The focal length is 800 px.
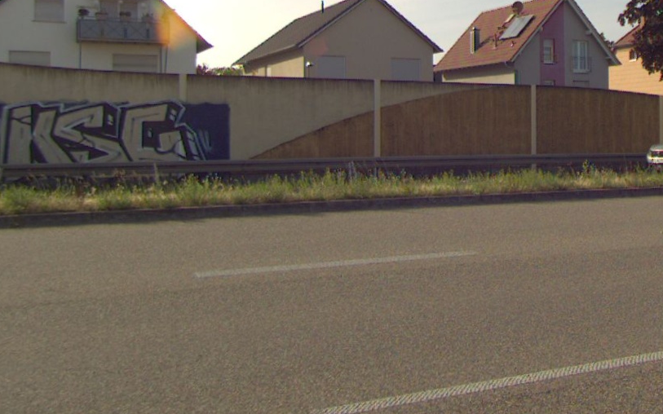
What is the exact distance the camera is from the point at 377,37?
4791cm

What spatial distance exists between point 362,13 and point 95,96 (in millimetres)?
27626

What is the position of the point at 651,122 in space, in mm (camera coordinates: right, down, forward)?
(12303, -3054, 29582)

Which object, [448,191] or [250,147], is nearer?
[448,191]

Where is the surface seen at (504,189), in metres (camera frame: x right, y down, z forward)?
(2.95, -0.28, 13.51)

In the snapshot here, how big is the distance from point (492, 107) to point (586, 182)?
1314 cm

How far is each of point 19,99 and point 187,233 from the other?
13.8 m

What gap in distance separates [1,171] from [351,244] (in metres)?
6.83

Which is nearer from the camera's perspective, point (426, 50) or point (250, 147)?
point (250, 147)

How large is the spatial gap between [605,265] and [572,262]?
1.08ft

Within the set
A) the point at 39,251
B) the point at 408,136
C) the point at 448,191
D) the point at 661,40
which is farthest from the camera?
the point at 661,40

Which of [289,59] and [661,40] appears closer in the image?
[661,40]

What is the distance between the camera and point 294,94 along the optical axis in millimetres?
24410

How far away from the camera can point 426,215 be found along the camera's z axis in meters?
11.1

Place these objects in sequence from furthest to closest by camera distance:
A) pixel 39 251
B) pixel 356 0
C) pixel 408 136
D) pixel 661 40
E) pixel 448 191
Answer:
pixel 356 0, pixel 661 40, pixel 408 136, pixel 448 191, pixel 39 251

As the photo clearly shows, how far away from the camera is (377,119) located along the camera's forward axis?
2550 centimetres

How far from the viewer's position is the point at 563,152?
85.9ft

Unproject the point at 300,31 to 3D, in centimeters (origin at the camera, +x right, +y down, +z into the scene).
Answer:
(-179, -985, 4680)

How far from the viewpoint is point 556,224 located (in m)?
10.2

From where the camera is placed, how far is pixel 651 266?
7.40 meters

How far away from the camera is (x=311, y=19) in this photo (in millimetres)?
49056

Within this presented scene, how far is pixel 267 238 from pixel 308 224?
128 cm

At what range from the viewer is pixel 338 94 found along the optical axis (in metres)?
24.9
